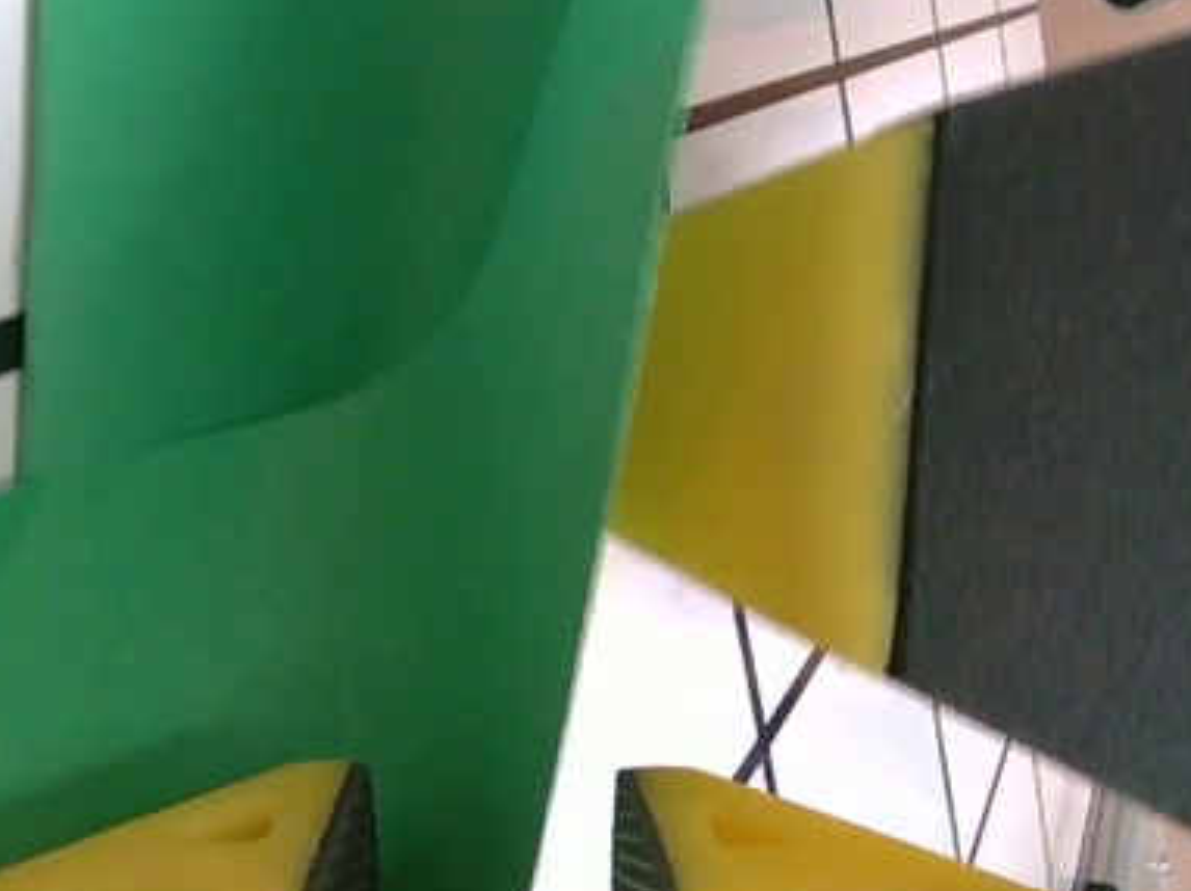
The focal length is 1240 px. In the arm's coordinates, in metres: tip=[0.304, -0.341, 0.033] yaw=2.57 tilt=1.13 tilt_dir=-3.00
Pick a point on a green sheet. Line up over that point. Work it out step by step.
Green sheet: at (188, 612)
Going straight down, the gripper lands at: (445, 814)
Gap right in the picture ≈ -0.013 m
Gap up in the picture ≈ 0.015 m
Picture right, in the arm's axes = (cos(yaw), sin(yaw)) = (cos(2.57), sin(2.57)) = (-0.841, 0.541)
Picture up, in the arm's axes = (-sin(yaw), cos(yaw)) = (-0.541, -0.841)
Move = gap right × picture right + gap up × picture up = -0.013 × (-0.841, 0.541) + 0.015 × (-0.541, -0.841) = (0.003, -0.020) m
New position = tip + move = (0.304, -0.341) + (0.003, -0.020) = (0.307, -0.361) m
Length of the move = √(0.003² + (-0.020)²) = 0.02022 m
Lined up before the move (within 0.02 m)? 0.02022 ≥ 0.02, so no
